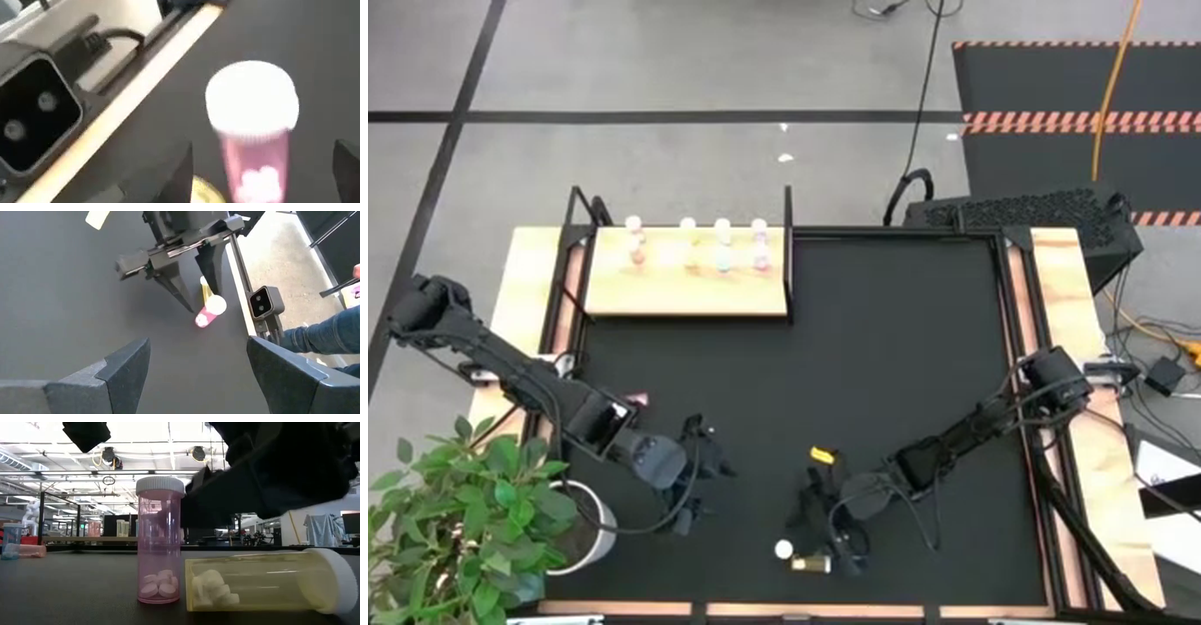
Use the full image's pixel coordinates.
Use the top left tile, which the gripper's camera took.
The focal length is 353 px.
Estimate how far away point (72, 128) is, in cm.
17.2
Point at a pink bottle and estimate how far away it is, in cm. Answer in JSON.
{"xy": [252, 140], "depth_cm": 10.2}
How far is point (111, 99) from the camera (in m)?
0.195
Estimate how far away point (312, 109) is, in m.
0.178
